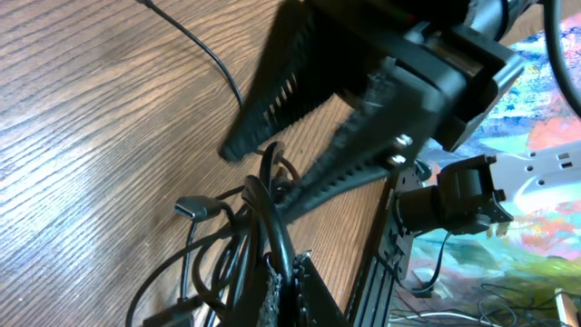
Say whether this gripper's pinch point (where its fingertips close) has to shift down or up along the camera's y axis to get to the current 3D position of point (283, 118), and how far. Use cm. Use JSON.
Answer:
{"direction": "up", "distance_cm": 5.8}

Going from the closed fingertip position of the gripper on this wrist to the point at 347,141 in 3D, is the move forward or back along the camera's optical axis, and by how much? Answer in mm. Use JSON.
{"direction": "forward", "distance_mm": 17}

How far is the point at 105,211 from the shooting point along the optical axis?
229 mm

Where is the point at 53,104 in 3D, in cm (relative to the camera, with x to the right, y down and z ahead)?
(-18.5, -4.6, 22.7)

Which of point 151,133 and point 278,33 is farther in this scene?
point 151,133

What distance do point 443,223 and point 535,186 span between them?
108 millimetres

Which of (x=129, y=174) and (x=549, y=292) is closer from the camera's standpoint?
(x=129, y=174)

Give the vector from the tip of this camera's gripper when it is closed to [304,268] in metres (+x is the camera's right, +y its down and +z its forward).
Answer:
(0.004, -0.006, -0.016)

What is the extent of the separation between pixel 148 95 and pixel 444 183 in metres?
0.36

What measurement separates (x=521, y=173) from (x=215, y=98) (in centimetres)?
34.6

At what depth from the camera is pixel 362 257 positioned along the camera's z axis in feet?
1.35

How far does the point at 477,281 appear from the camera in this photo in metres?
1.34

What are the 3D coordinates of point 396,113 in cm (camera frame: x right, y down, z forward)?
(3.7, -1.8, 10.5)

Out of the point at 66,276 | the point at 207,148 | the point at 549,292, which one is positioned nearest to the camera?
the point at 66,276

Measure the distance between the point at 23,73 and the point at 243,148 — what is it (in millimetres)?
201

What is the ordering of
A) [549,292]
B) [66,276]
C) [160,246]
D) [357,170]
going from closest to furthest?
[357,170], [66,276], [160,246], [549,292]

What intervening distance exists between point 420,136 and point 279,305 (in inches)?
3.32

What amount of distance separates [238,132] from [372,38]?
2.77 inches

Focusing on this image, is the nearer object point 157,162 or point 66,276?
point 66,276

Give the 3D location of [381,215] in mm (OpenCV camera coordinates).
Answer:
(137, 79, 447)

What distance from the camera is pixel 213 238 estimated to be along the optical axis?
10.73 inches

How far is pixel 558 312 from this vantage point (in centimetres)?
109.7

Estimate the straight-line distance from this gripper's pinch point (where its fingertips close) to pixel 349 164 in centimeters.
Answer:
4.7

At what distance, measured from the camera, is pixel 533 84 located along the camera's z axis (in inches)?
30.08

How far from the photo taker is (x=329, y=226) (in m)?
0.39

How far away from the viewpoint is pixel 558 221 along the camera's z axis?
3.278 ft

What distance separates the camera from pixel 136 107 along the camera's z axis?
0.880 feet
